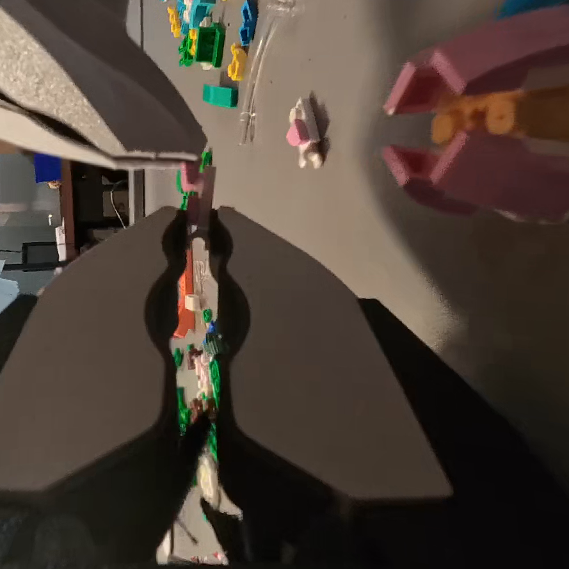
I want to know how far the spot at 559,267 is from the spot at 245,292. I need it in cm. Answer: 4.9cm
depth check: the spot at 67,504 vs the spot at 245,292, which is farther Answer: the spot at 245,292
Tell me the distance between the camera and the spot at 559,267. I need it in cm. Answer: 8.4cm
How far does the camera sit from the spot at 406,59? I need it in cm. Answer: 11.2cm
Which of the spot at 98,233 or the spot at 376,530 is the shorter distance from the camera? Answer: the spot at 376,530
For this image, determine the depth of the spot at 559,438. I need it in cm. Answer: 8.8cm
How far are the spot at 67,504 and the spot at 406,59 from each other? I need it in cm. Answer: 10.4cm
